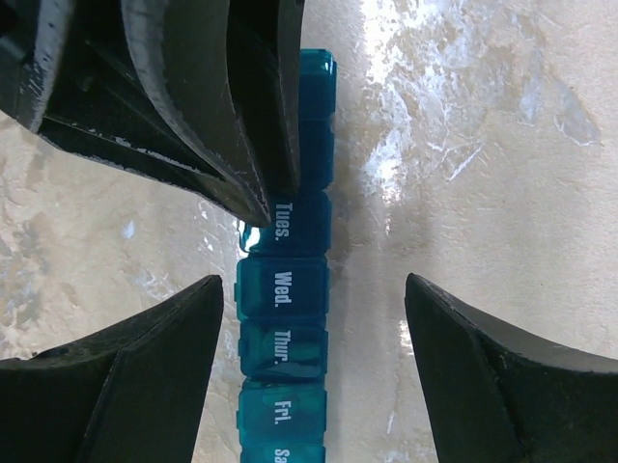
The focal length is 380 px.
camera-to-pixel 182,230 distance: 8in
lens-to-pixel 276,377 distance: 7in
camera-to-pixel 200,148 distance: 3in
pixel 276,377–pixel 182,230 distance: 3in
